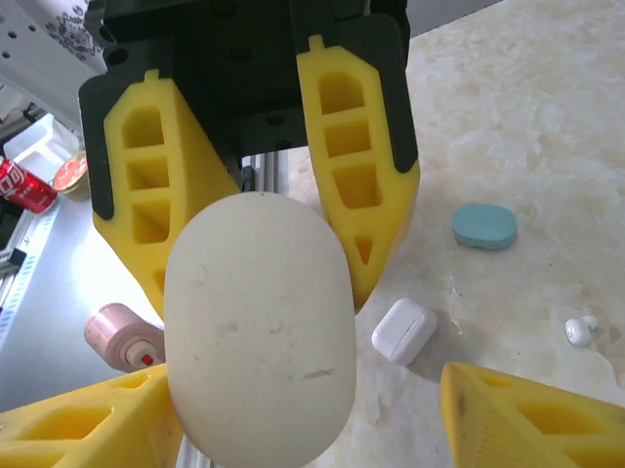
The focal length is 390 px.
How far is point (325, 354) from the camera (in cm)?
7.8
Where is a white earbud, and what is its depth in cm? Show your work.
Pixel: (580, 329)
Opposite edges: (566, 334), (596, 328)
Apparent size = sqrt((596 - 566)**2 + (334 - 328)**2) = 31 px
Physical size ~ 2.4 cm
Depth = focal length * physical size / apparent size = 390 * 2.4 / 31 = 30.2 cm
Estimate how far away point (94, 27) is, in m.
0.111
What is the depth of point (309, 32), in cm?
9.2
